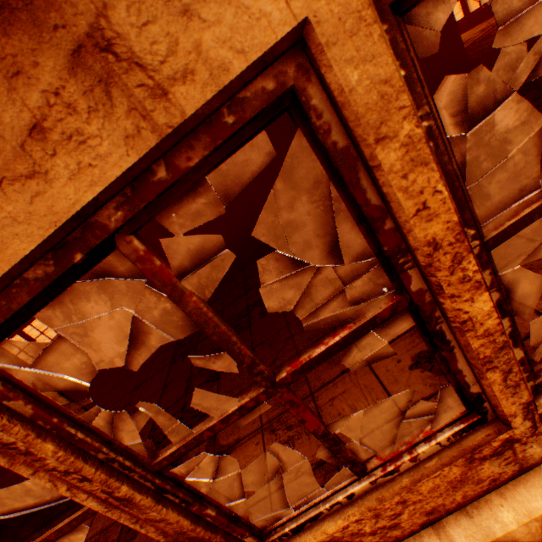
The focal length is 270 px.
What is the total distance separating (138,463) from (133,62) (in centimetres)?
123

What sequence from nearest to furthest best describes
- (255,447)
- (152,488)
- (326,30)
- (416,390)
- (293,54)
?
1. (326,30)
2. (293,54)
3. (152,488)
4. (416,390)
5. (255,447)

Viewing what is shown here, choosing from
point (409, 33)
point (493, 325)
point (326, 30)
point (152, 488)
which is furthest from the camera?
point (409, 33)

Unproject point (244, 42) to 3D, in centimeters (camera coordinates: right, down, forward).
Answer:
(-5, -44, 53)

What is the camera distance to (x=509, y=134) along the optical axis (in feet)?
11.9

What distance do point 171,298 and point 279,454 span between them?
6.45 ft

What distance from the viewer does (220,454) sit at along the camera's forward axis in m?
2.51

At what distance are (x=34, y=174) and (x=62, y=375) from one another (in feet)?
38.0

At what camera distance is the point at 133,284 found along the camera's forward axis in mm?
8438

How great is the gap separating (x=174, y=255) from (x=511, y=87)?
26.4 ft

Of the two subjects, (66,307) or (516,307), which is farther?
(66,307)

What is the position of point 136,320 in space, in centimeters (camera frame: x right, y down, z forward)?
(-431, 159, 870)

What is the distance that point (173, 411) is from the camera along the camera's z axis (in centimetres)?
352

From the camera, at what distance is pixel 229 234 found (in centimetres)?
827

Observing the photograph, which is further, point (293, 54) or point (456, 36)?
point (456, 36)

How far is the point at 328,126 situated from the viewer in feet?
2.14

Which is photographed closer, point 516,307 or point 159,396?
point 516,307

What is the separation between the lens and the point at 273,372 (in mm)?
963

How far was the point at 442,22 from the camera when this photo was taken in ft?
23.0

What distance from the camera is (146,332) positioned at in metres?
7.03

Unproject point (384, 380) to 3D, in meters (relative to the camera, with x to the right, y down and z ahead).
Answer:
(0.87, 0.84, 2.08)

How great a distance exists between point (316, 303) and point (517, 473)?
2277 mm

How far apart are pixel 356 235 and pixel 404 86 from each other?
3621 millimetres
